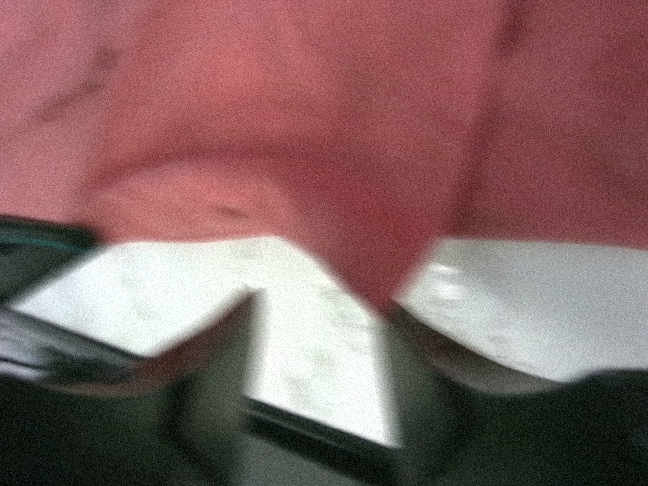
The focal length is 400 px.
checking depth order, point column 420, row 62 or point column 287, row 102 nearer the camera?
Point column 420, row 62, it seems.

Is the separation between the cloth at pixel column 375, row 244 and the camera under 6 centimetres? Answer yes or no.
no

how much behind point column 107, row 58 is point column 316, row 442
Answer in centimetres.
4.9 centimetres, approximately.

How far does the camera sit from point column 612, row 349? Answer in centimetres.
It's 13.5 centimetres away.

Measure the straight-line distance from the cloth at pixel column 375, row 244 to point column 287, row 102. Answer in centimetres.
6.6 centimetres

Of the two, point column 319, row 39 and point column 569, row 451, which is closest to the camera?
Point column 569, row 451 is nearer.

